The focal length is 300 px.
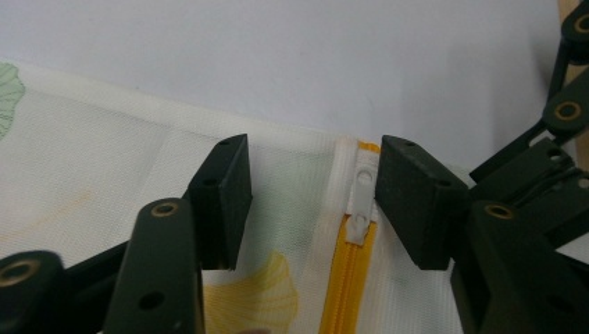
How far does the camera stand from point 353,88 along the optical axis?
0.429 feet

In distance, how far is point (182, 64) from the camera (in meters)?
0.134

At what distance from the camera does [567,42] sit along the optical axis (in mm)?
83

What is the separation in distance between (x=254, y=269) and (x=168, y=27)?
0.386ft

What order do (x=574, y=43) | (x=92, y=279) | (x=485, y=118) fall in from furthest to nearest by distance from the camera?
(x=485, y=118)
(x=574, y=43)
(x=92, y=279)

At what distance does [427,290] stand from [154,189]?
0.099m

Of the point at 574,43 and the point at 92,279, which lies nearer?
the point at 92,279

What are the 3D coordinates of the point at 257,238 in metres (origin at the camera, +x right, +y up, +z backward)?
(-0.012, -0.024, -0.102)

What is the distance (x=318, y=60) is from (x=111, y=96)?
9.1cm

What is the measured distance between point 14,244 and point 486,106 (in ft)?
0.602

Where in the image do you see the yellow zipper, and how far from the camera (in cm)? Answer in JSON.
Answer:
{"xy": [347, 272], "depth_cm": 9.8}

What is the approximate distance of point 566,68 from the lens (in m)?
0.086

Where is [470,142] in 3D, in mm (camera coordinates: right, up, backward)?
(72, 10, -122)

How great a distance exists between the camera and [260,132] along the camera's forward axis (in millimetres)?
121

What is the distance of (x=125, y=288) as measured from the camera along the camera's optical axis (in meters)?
0.049

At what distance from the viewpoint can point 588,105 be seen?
73mm

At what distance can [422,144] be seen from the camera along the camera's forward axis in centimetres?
11.9

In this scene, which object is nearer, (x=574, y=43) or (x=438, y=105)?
(x=574, y=43)
